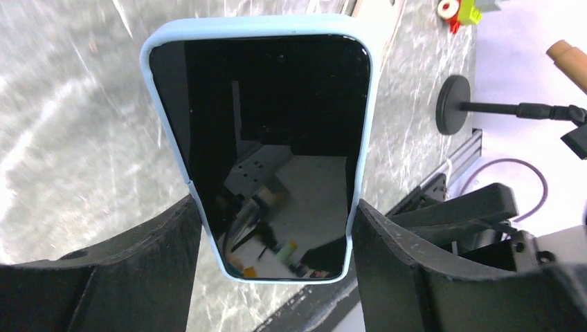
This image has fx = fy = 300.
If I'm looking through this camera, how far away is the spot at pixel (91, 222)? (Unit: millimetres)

221 millimetres

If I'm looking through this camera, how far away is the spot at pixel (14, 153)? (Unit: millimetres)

185 millimetres

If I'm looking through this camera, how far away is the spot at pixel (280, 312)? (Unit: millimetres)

377 millimetres

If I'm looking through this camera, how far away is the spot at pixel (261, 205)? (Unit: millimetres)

132 millimetres

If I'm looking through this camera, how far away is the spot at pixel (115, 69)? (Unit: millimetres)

209 millimetres

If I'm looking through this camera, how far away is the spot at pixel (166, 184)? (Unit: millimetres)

250 millimetres

